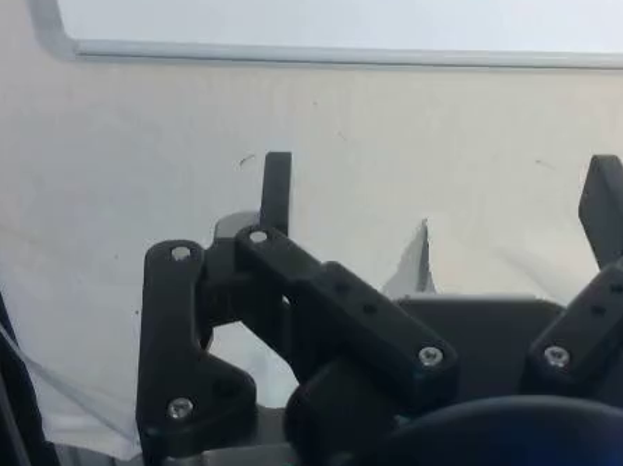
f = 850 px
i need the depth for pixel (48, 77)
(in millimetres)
It's about 622 millimetres away.
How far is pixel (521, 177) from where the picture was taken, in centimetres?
66.0 centimetres.
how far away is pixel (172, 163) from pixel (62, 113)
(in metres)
~0.087 metres
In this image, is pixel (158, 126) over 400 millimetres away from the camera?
Yep.
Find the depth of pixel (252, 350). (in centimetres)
Estimated at 81.4 centimetres.
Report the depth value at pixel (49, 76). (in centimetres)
Approximately 62.1 centimetres.
